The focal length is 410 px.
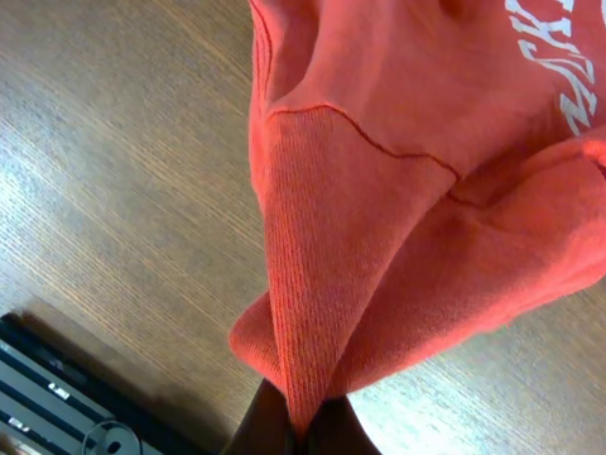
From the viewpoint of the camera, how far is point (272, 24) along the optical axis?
0.210 metres

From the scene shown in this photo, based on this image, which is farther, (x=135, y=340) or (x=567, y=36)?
(x=135, y=340)

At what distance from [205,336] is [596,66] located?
0.283m

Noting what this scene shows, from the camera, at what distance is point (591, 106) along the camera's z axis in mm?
222

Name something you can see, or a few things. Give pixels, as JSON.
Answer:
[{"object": "fabric", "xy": [405, 228]}]

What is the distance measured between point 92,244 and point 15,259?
5.2cm

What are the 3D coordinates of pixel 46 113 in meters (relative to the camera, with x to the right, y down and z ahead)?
(-0.152, -0.068, 0.241)

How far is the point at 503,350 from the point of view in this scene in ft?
0.899

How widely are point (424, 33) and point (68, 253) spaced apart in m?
0.250

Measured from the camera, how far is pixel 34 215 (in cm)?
25.6

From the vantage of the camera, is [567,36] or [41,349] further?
[41,349]

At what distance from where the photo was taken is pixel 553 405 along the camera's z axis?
0.283 meters

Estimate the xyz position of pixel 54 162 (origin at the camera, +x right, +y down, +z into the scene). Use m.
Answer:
(-0.150, -0.039, 0.248)

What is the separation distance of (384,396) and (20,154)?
281mm

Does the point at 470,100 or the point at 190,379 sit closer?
the point at 470,100

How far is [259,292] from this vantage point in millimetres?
266

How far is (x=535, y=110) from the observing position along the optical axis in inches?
8.65

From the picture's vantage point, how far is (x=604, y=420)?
0.286m
